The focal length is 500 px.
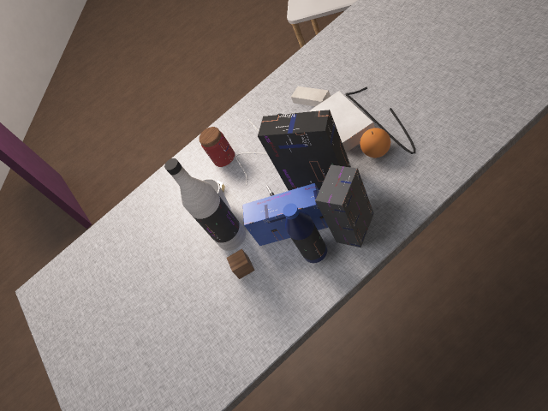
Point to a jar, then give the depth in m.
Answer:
[217, 146], 1.304 m

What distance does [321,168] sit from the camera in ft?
3.719

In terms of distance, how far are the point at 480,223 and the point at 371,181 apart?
94.0cm

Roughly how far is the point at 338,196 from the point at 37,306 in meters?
0.895

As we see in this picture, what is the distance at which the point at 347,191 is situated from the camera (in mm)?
969

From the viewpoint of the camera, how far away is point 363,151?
46.93 inches

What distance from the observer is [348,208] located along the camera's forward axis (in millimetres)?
983

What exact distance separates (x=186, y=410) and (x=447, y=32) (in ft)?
3.770

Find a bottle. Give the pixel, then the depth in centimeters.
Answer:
(304, 234), 101.1 centimeters

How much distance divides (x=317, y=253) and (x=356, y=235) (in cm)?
9.4

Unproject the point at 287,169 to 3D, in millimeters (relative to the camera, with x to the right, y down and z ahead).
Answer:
(31, -85, 1164)

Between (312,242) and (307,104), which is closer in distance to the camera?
(312,242)

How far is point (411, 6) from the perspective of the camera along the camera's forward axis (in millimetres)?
1464

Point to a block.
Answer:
(309,96)

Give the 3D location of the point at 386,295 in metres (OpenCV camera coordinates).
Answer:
(0.426, 0.341, 1.891)

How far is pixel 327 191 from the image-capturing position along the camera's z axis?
98.6cm

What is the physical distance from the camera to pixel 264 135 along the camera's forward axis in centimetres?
107.4

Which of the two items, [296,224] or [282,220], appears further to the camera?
[282,220]

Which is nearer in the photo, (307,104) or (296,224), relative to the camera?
(296,224)

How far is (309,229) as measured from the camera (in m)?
1.012
